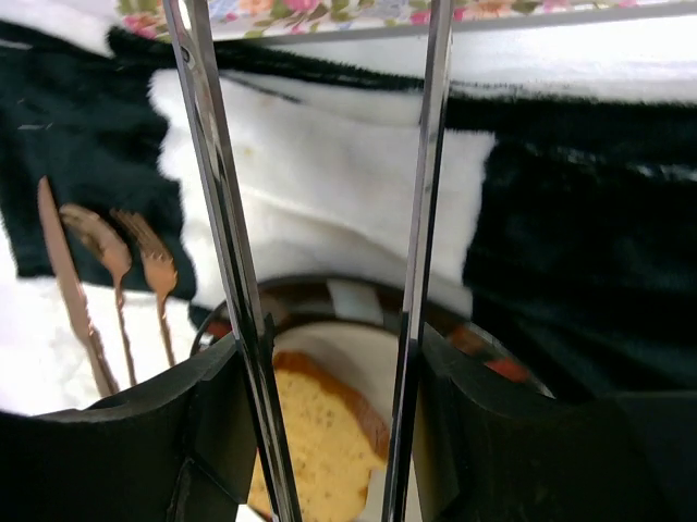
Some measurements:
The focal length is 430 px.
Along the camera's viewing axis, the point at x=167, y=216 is 236mm out.
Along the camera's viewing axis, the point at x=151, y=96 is 202mm out.
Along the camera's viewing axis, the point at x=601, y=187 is 155mm out.
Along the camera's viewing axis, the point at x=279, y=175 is 195mm out.
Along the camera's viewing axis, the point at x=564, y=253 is 164mm out.
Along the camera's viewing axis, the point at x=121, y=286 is 278mm out.
